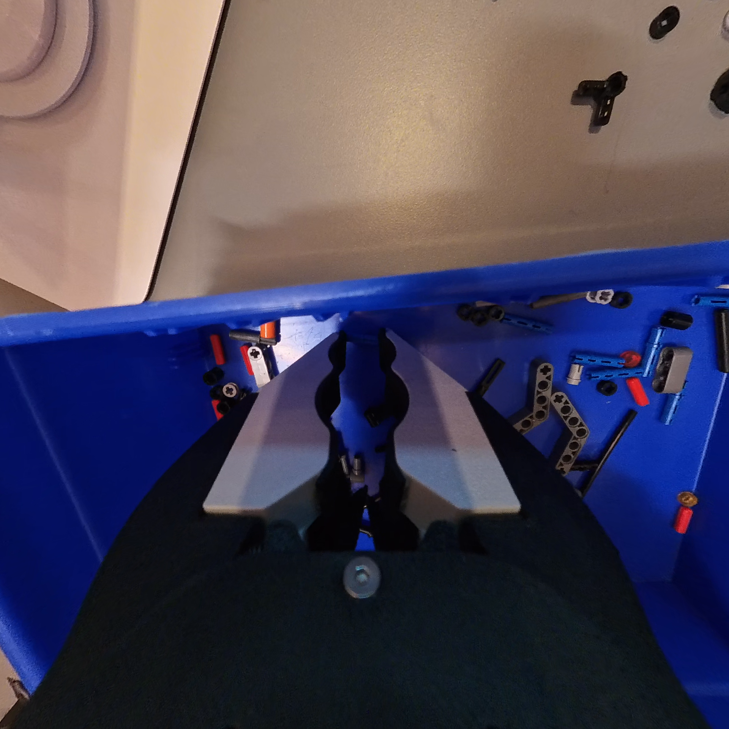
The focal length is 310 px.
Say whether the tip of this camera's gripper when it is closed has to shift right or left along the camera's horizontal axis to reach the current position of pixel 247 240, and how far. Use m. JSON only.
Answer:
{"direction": "left", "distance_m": 0.056}

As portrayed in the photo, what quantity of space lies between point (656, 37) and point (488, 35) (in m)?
0.06

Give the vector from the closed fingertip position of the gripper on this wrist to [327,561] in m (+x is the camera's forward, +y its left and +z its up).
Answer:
(-0.101, 0.006, -0.048)

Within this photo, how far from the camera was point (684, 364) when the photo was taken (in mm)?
142

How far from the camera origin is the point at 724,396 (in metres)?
0.15

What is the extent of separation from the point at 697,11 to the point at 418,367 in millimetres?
168

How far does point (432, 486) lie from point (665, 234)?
6.36 inches

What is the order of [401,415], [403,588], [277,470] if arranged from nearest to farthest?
[403,588] < [277,470] < [401,415]

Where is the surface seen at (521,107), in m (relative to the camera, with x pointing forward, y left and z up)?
(0.125, -0.064, 0.105)

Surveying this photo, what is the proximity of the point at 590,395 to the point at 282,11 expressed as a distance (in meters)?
0.22

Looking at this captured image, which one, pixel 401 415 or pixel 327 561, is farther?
pixel 401 415

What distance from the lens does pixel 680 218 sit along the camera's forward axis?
13.4 cm

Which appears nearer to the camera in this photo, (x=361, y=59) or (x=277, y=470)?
(x=277, y=470)

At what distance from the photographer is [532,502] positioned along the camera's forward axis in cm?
6.4

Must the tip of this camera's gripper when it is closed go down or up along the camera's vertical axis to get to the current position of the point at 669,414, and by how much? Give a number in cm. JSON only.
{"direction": "down", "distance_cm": 4.1}

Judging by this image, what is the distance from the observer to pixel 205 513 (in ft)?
0.20

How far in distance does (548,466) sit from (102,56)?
218 millimetres

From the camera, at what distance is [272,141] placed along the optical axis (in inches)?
5.26

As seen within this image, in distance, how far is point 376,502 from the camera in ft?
0.61

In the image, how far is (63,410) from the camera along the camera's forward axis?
98 millimetres

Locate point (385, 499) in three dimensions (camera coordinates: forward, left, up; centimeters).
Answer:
(18.0, -1.2, -7.9)

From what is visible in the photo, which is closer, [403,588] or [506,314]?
[403,588]

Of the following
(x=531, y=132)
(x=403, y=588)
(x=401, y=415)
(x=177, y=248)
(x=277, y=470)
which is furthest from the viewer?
(x=177, y=248)

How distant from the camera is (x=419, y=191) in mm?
137

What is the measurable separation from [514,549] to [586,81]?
165 millimetres

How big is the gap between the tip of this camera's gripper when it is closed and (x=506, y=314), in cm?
6.8

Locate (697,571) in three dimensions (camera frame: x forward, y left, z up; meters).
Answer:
(0.172, -0.188, -0.117)
